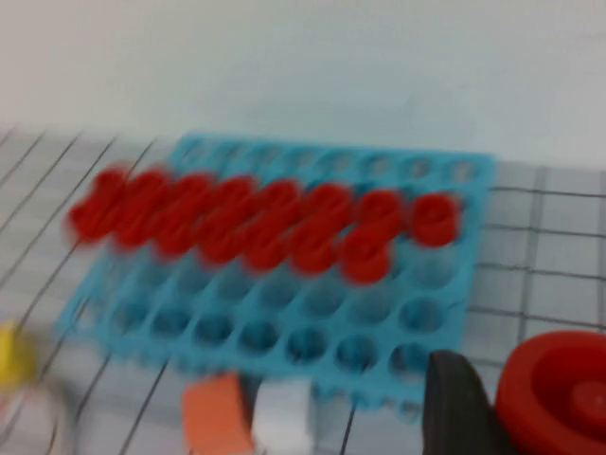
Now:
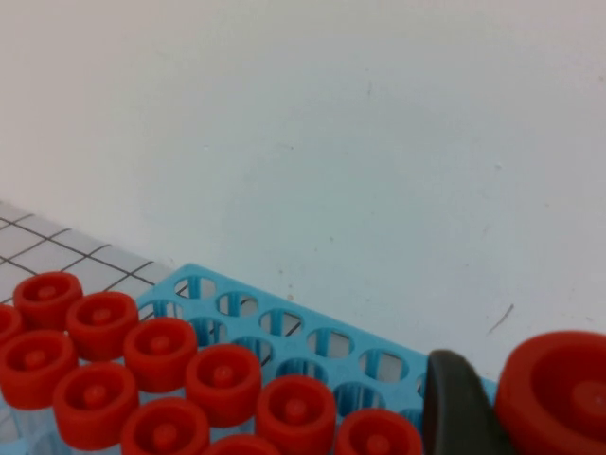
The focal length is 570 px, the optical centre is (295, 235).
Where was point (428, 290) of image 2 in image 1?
[369, 94]
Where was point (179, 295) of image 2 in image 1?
[198, 152]
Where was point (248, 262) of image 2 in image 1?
[237, 113]
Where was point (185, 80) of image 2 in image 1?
out of view
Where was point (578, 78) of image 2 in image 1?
out of view
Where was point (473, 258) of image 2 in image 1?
[392, 61]
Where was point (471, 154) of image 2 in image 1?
out of view
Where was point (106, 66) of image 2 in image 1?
out of view
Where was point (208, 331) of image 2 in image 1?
[227, 170]
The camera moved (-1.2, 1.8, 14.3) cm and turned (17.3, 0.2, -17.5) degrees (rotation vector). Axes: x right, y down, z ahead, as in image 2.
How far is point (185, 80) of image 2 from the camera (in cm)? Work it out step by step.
Same point in image 1: out of view, so can't triangulate
Depth by eye: about 38.9 cm
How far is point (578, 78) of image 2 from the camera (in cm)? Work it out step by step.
Same point in image 1: out of view, so can't triangulate
Depth by eye: about 27.3 cm
